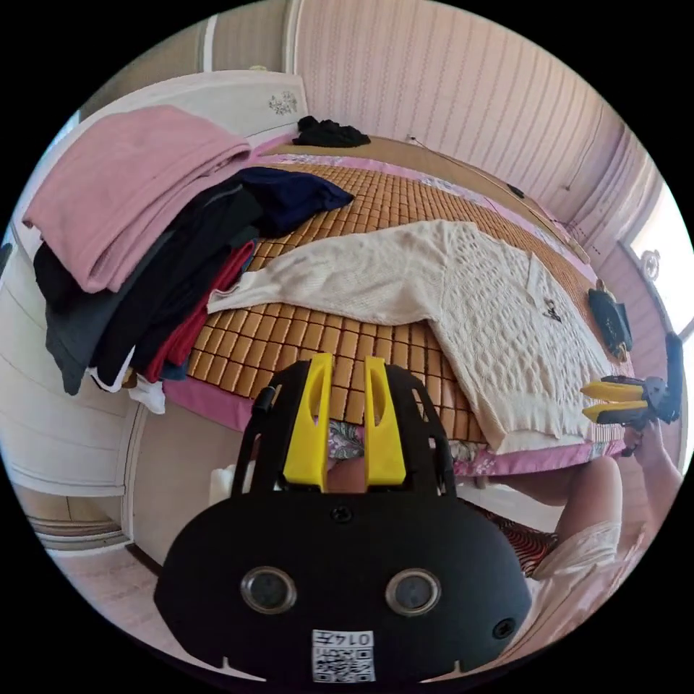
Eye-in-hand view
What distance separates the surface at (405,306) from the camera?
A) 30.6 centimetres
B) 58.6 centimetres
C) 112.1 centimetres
A)
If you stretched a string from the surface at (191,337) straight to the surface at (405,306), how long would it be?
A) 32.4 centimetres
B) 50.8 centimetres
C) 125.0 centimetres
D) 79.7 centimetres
A)
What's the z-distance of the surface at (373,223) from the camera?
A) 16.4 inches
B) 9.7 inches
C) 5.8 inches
A)
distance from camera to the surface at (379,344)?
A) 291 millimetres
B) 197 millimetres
A)
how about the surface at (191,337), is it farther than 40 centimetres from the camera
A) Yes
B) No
B)
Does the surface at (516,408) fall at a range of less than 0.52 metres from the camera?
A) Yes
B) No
A)
